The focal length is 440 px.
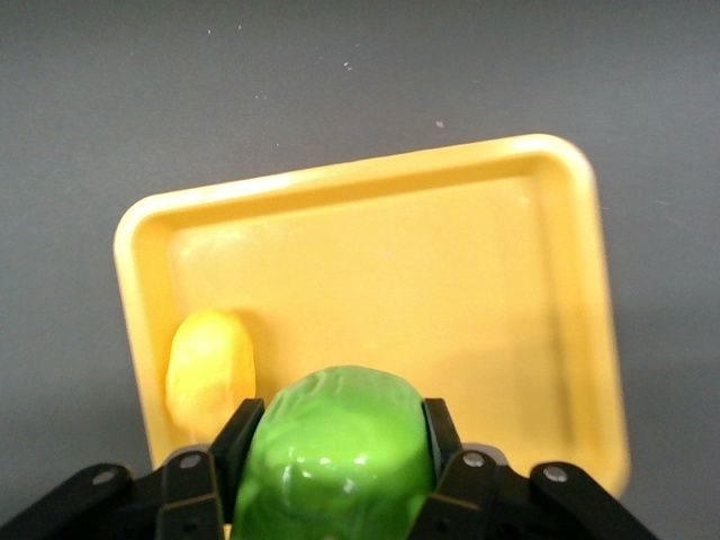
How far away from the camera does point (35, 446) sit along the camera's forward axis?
0.331 meters

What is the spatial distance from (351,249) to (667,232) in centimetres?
22.8

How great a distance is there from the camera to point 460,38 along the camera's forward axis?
307 mm

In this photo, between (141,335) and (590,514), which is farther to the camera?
(141,335)

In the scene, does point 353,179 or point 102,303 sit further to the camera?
point 102,303

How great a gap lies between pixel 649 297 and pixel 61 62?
462 mm

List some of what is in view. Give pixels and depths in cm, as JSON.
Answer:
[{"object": "tray", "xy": [360, 169], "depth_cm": 29.3}, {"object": "green apple", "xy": [334, 411], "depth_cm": 11.6}]

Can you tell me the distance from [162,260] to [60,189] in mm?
95

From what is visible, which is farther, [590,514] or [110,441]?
[110,441]

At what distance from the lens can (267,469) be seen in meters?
0.109

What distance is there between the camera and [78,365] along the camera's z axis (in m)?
0.327

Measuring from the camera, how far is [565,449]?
31.7 cm

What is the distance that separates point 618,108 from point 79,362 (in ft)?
1.437

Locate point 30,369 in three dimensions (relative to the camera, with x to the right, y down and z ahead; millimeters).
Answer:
(-253, 74, 328)

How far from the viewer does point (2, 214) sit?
1.057ft

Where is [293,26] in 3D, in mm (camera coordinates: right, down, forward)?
(-50, -176, 310)

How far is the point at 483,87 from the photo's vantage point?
309 millimetres

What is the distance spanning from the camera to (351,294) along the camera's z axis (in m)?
0.317
